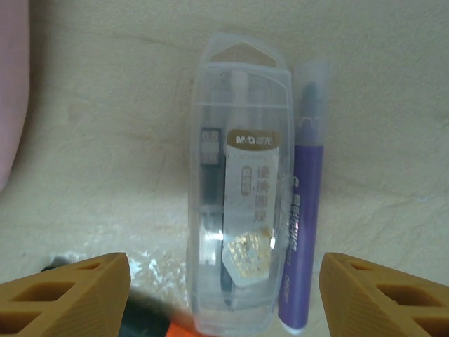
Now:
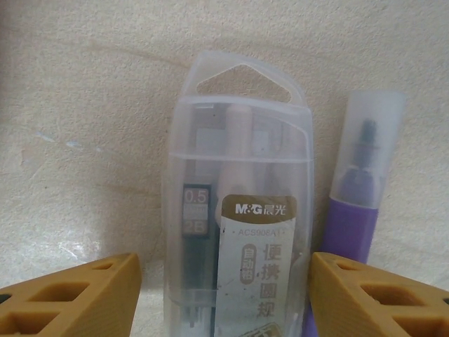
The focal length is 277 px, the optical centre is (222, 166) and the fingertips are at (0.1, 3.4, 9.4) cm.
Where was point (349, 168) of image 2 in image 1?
[303, 119]
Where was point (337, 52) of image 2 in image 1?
[286, 31]
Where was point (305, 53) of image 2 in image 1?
[262, 33]
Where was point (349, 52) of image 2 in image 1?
[294, 31]
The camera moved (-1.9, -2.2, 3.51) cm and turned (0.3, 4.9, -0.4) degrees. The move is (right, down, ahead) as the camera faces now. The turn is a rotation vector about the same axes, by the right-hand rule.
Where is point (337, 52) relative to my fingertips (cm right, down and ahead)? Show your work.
Match in image 1: (286, 31)
Lens distortion: small
Without the rotation = (286, 31) rotated by (-0.3, -4.9, 0.4) degrees = (262, 35)
Shift in x = 262 - 337 = -75 px
Pixels from centre = 262 - 222 = 40 px
Depth = (focal length × move right - pixels from centre × move ahead) / shift = (277 × (-1.9) - 40 × 3.51) / (-75) = (-526.3 - 140.4) / (-75) = -666.7 / (-75) = 8.9 cm
Right of the camera = (x - centre x) × depth / focal length = (337 - 222) × 8.9 / 277 = 3.7 cm
Down from the camera = (y - centre y) × depth / focal length = (52 - 166) × 8.9 / 277 = -3.7 cm
Offset = (right, down, depth) - fingertips = (3.7, -3.7, 8.9) - (0.1, 3.4, 9.4) = (3.6, -7.1, -0.5) cm
Between the fingers? no
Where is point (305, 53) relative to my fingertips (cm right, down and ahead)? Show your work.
Match in image 1: (262, 33)
Lens distortion: small
Without the rotation = (262, 33) rotated by (-0.3, -4.9, 0.4) degrees = (239, 36)
Shift in x = 239 - 305 = -66 px
Pixels from centre = 239 - 222 = 17 px
Depth = (focal length × move right - pixels from centre × move ahead) / shift = (277 × (-1.9) - 17 × 3.51) / (-66) = (-526.3 - 59.67) / (-66) = -585.97 / (-66) = 8.9 cm
Right of the camera = (x - centre x) × depth / focal length = (305 - 222) × 8.9 / 277 = 2.7 cm
Down from the camera = (y - centre y) × depth / focal length = (53 - 166) × 8.9 / 277 = -3.6 cm
Offset = (right, down, depth) - fingertips = (2.7, -3.6, 8.9) - (0.1, 3.4, 9.4) = (2.6, -7.0, -0.5) cm
Between the fingers? no
